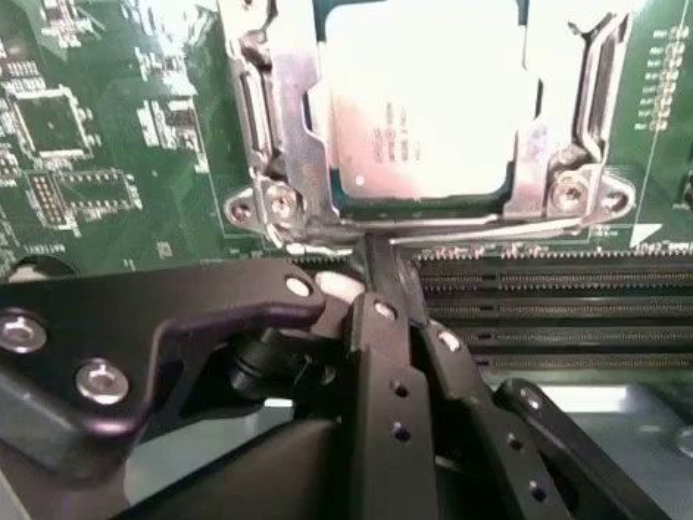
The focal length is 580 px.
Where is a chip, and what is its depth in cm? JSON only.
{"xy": [427, 114], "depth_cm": 12.9}
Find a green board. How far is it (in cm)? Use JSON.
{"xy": [87, 150], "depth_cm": 15.3}
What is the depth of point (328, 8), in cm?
12.0
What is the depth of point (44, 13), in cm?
13.3
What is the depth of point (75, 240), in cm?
17.0
